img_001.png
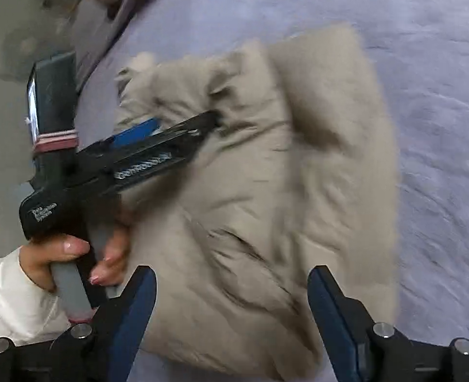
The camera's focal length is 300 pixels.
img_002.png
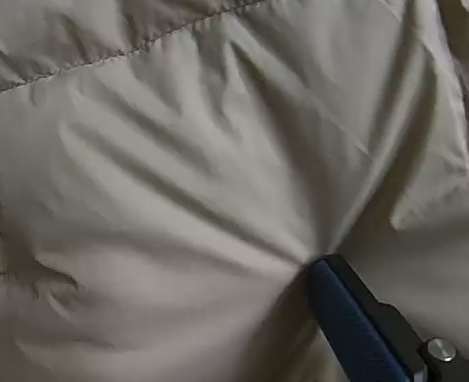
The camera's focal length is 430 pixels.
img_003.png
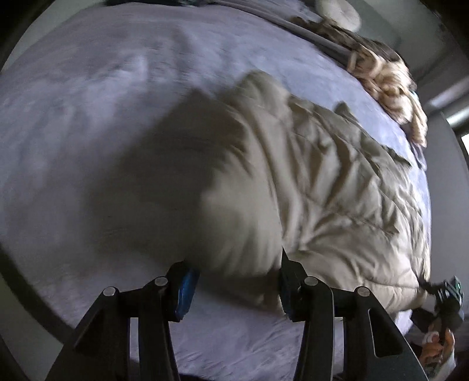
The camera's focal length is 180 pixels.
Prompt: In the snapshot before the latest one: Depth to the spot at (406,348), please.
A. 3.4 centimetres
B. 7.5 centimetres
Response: B

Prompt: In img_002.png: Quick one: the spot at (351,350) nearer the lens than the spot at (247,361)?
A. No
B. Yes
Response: B

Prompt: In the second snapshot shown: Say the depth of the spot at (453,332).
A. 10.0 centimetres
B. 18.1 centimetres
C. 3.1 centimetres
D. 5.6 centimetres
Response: A

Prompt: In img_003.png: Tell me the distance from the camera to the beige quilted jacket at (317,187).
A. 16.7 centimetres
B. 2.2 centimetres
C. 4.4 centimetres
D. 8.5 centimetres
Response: A

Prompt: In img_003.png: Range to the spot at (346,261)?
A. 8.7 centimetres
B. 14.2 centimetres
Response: B

